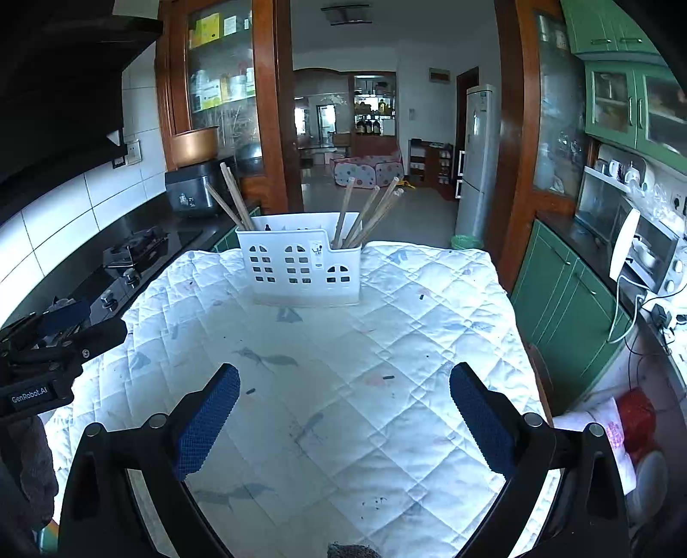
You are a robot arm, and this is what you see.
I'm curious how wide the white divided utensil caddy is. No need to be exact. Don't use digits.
Nineteen centimetres
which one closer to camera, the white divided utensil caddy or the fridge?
The white divided utensil caddy
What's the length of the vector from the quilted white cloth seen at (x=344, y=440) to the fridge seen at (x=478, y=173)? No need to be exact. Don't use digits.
Two hundred six centimetres
